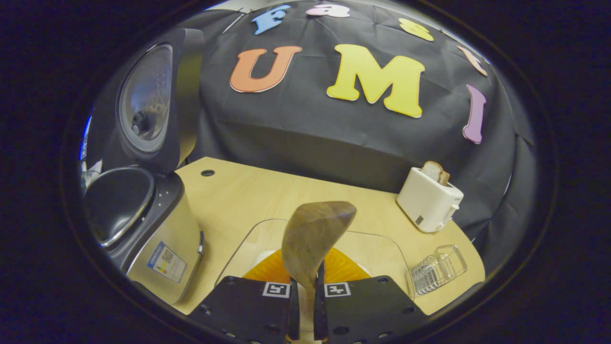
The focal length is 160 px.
Q: How long would a straight line from the bench at (x=267, y=196) to the spoon at (x=314, y=236) be? Roughly is fine. Answer in a sentence.
A: The bench at (x=267, y=196) and the spoon at (x=314, y=236) sit about 393 mm from each other.
Q: Which object, the spoon at (x=314, y=236) or the bench at (x=267, y=196), has more distance to the camera? Answer in a sentence.
A: Comparing the bench at (x=267, y=196) and the spoon at (x=314, y=236), the more distant object is the bench.
Q: Say the depth of the spot at pixel (x=194, y=192). Roughly is fine. Answer in a sentence.
A: The spot at pixel (x=194, y=192) is at a depth of 375 mm.
Q: am i right that the spot at pixel (x=203, y=145) is further from camera than the spot at pixel (x=332, y=73)
Answer yes or no.
A: Yes
Q: How big is the depth gap between the spot at pixel (x=334, y=152) and the spot at pixel (x=293, y=241)? Roughly is fine. Answer in a sentence.
A: The spot at pixel (x=334, y=152) is more remote from the camera than the spot at pixel (x=293, y=241) by 486 mm.
Q: What depth does the camera see the spot at pixel (x=419, y=254) at? Roughly is fine. Answer in a sentence.
A: In this image, the depth of the spot at pixel (x=419, y=254) is roughly 267 mm.
